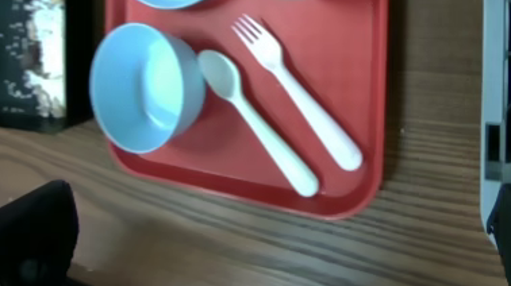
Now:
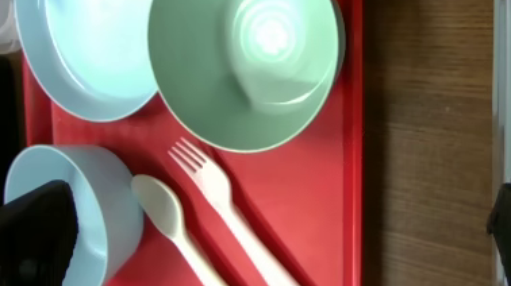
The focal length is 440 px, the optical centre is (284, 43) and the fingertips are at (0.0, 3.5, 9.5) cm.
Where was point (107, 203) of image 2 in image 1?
[184, 68]
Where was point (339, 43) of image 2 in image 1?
out of view
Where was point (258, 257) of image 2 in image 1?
[302, 103]
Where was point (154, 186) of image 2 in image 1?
[217, 58]
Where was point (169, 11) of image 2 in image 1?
out of view
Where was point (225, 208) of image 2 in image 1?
[277, 67]
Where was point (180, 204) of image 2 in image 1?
[238, 70]
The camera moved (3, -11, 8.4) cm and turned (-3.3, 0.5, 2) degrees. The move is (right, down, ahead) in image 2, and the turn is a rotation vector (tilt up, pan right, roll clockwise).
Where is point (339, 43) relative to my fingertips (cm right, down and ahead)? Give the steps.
Same point in image 1: out of view, so can't triangulate
Estimated depth ≈ 20.9 cm
Right of the camera = (x − centre x) × depth / focal length = (339 − 284) × 20.9 / 440 = 2.6 cm
Down from the camera = (y − centre y) × depth / focal length = (43 − 43) × 20.9 / 440 = 0.0 cm
From the fingertips = (right, down, depth) − fingertips = (2.6, 0.0, 20.9) − (0.0, 3.5, 9.5) = (2.6, -3.5, 11.4) cm
If I closed now, would that point be between the fingertips? no
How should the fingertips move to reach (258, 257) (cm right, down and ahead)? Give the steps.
Same point in image 1: (302, 103)
Lens distortion: small
Without the rotation = (302, 103) rotated by (3.3, -0.5, -2) degrees = (300, 77)
Disparity in y = 77 − 257 = -180 px
Pixels from centre = 77 − 43 = 34 px
Depth = (focal length × move down − pixels from centre × move ahead) / disparity = (440 × (-11) − 34 × 8.4) / (-180) = (-4840 − 285.6) / (-180) = -5125.6 / (-180) = 28.5 cm
Right of the camera = (x − centre x) × depth / focal length = (258 − 284) × 28.5 / 440 = -1.7 cm
Down from the camera = (y − centre y) × depth / focal length = (257 − 43) × 28.5 / 440 = 13.9 cm
From the fingertips = (right, down, depth) − fingertips = (-1.7, 13.9, 28.5) − (0.0, 3.5, 9.5) = (-1.7, 10.4, 19.0) cm
If I closed now, would that point be between the fingertips? no
